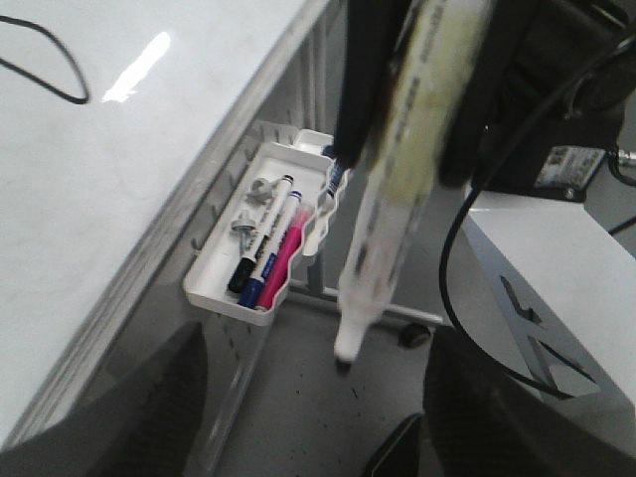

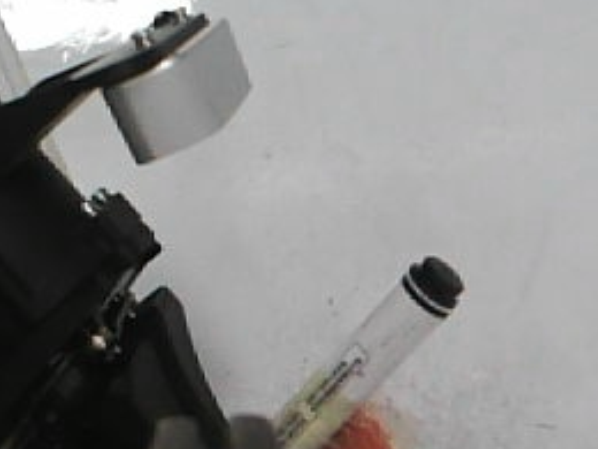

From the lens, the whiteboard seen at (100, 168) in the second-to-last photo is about 28 centimetres away.
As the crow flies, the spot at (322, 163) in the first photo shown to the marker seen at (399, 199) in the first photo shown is 44 centimetres.
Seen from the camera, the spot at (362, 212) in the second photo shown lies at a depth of 46 centimetres.
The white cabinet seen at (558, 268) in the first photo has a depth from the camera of 41 centimetres.
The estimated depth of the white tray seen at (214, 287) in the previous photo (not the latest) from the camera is 45 centimetres.
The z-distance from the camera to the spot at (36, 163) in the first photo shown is 25 centimetres.
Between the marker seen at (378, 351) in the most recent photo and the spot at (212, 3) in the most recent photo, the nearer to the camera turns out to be the marker seen at (378, 351) in the most recent photo.
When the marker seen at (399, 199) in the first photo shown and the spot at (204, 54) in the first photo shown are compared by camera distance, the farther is the spot at (204, 54) in the first photo shown.
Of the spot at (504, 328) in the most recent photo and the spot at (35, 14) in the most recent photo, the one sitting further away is the spot at (35, 14) in the most recent photo.
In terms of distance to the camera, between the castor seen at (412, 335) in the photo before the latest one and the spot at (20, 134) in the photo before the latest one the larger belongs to the castor seen at (412, 335) in the photo before the latest one.
